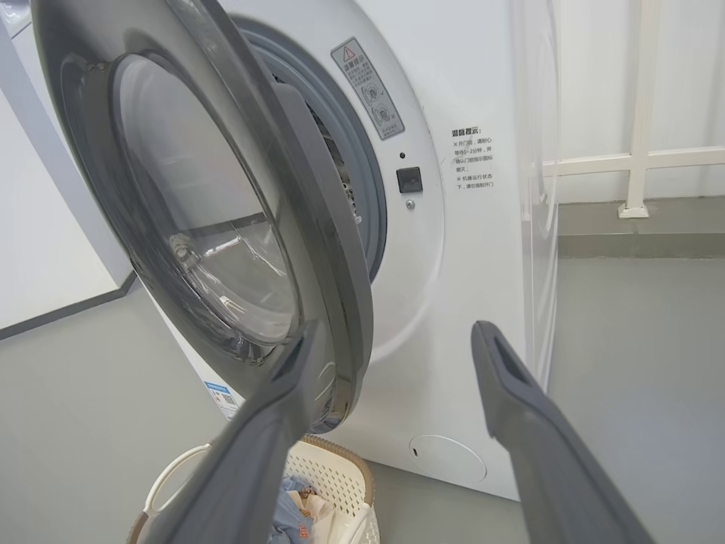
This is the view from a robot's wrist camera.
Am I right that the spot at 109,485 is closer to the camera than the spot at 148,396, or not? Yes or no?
Yes
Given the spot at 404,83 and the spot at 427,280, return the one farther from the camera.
The spot at 427,280
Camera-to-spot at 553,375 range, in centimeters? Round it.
63 cm
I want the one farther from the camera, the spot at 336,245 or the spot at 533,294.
The spot at 533,294
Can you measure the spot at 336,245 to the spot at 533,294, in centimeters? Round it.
21 cm
